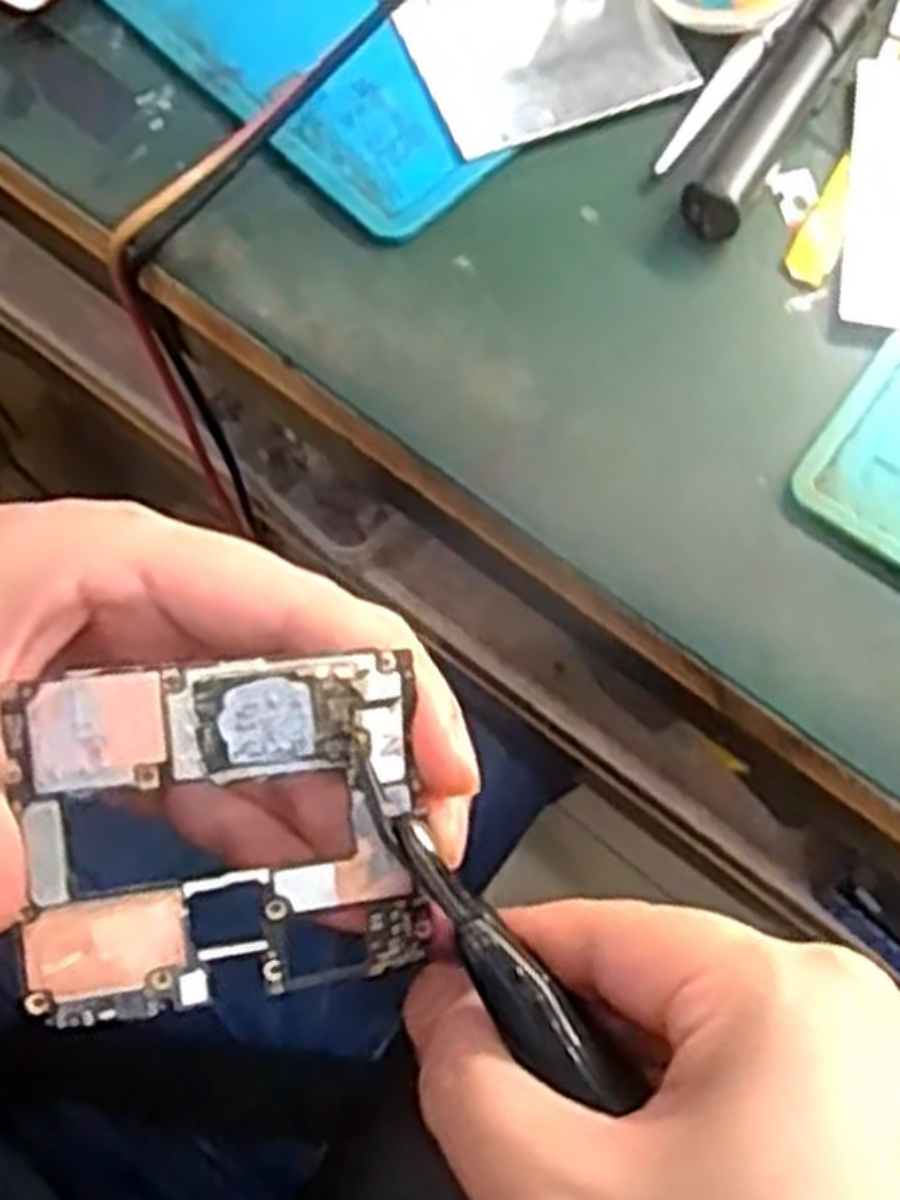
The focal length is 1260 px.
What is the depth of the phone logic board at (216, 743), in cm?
21.0
